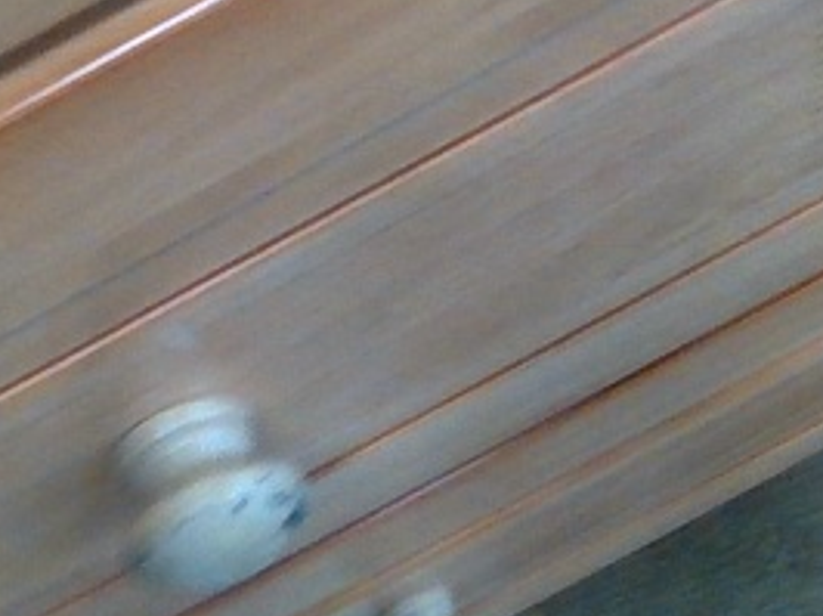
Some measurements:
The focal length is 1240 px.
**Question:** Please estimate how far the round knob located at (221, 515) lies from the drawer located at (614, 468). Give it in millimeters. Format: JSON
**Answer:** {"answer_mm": 134}

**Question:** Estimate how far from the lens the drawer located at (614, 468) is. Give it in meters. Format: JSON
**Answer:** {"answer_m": 0.262}

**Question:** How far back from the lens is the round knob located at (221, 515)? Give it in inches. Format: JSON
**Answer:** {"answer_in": 6.1}

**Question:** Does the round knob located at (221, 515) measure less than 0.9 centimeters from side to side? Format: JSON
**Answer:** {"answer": false}

